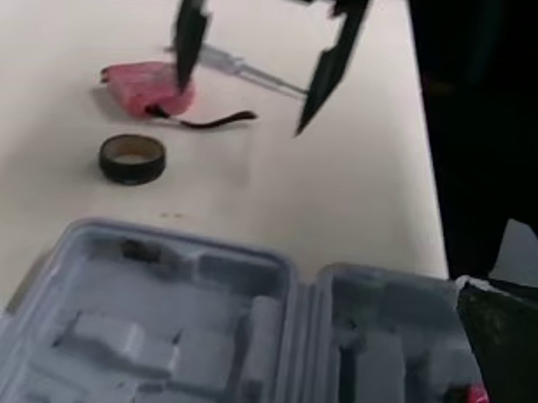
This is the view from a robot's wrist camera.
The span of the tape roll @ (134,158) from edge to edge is 4 cm.
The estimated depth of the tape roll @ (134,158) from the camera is 42 cm.
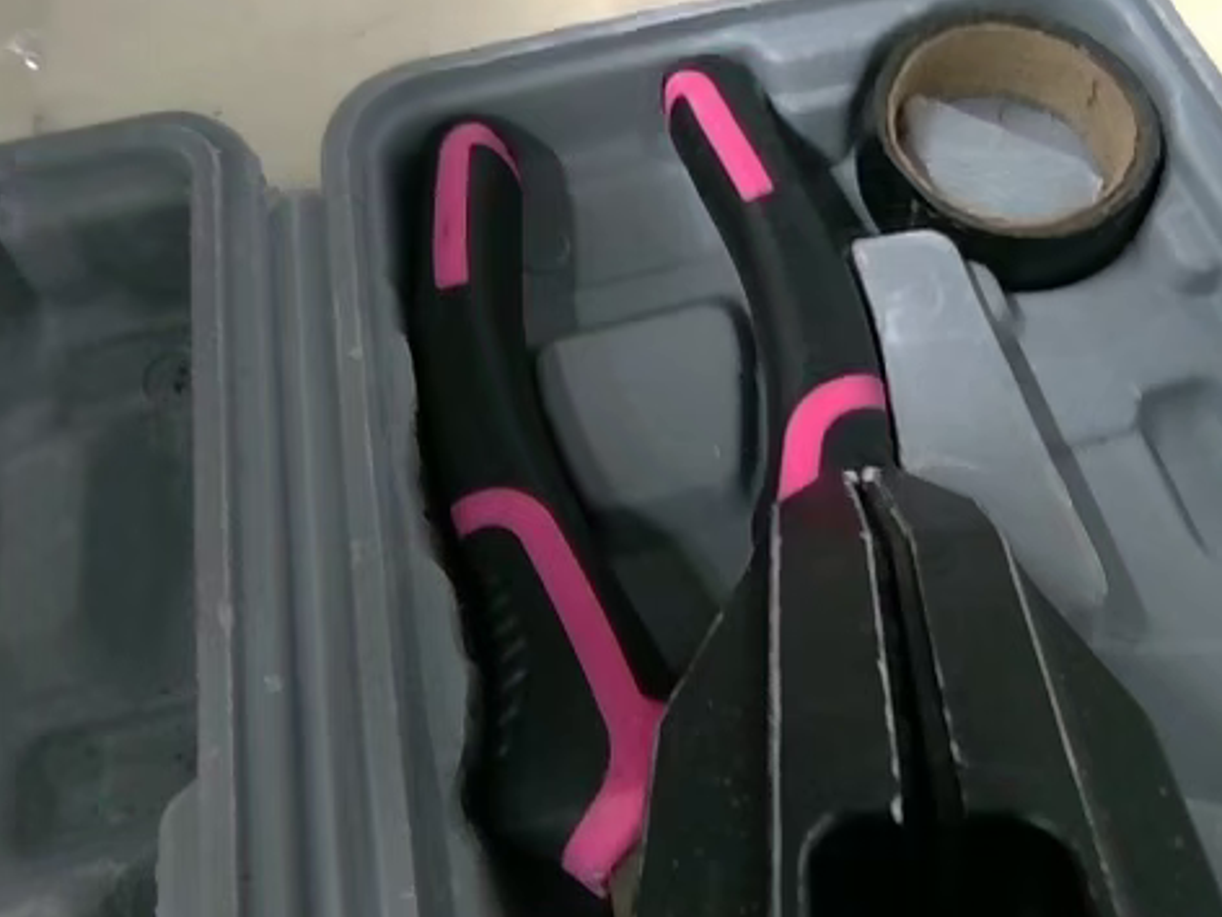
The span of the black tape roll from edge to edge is 4 cm.
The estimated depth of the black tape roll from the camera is 14 cm.
